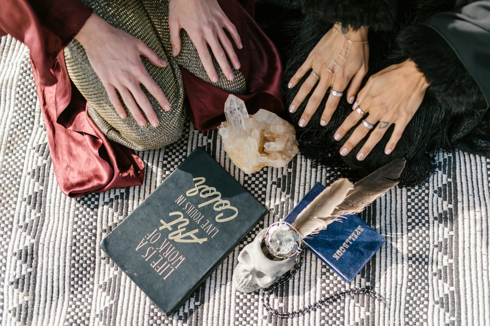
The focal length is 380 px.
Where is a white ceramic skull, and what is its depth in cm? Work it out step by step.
Pixel: (258, 267)
Endpoints: (233, 283), (295, 255)
Apparent size = √((295 - 233)² + (283 - 255)²) = 68 px
Physical size ≈ 9.8 cm
Depth = focal length × physical size / apparent size = 380 × 9.8 / 68 = 54.8 cm
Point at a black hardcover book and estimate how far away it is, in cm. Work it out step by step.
Pixel: (183, 231)
Endpoints: (134, 281), (232, 178)
Apparent size = √((232 - 134)² + (281 - 178)²) = 142 px
Physical size ≈ 22.6 cm
Depth = focal length × physical size / apparent size = 380 × 22.6 / 142 = 60.5 cm
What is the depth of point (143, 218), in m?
0.608
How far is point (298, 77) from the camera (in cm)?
55.5
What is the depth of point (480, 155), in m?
0.631
